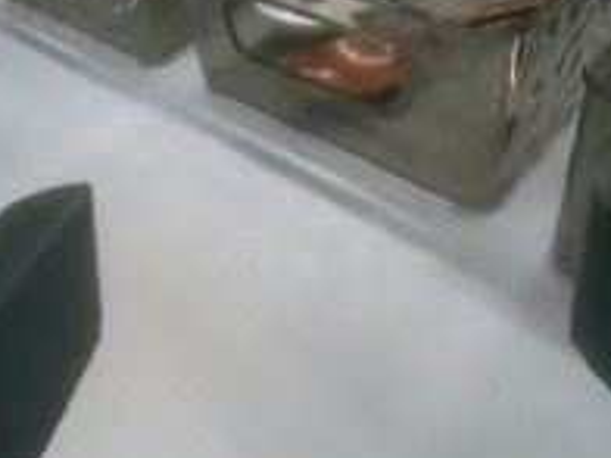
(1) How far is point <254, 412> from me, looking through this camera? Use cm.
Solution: roughly 20.7 cm
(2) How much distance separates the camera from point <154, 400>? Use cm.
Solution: roughly 21.3 cm
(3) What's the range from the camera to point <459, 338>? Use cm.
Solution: roughly 21.6 cm
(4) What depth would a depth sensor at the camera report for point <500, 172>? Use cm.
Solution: roughly 23.4 cm
